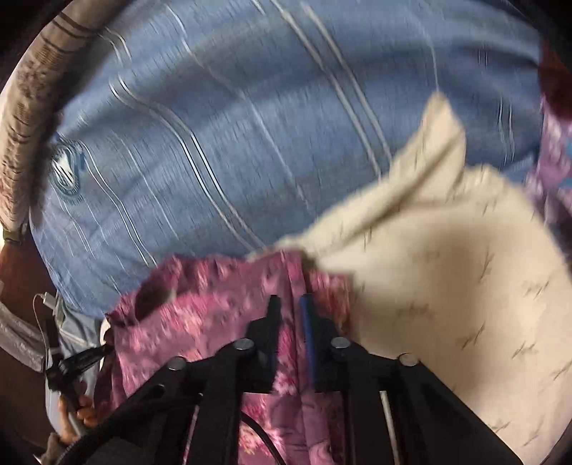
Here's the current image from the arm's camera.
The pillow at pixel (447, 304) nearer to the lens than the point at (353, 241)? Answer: Yes
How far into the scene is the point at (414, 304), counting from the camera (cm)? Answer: 14.7 centimeters
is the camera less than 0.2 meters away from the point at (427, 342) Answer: Yes
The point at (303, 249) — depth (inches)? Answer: 9.0 inches
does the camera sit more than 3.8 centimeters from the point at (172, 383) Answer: Yes
